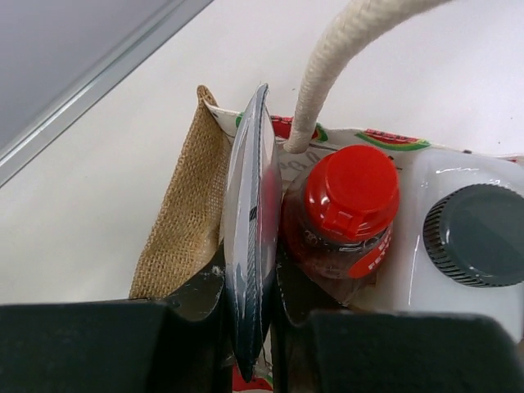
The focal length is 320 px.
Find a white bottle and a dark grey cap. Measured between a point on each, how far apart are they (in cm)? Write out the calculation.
White bottle: pixel (459, 235), depth: about 10.6 cm
Dark grey cap: pixel (473, 227), depth: about 10.6 cm
Gap across the image: about 0.5 cm
Depth gap = 10.6 - 10.6 = 0.0 cm
Distance = sqrt(gap across the image^2 + depth gap^2) = sqrt(0.5^2 + 0.0^2) = 0.5 cm
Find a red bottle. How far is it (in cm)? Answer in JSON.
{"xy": [341, 204], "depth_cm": 8.6}
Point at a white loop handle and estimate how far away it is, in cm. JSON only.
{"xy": [364, 20], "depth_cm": 6.4}
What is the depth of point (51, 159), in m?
0.343
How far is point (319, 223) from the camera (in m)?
0.096
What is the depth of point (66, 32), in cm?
37.9
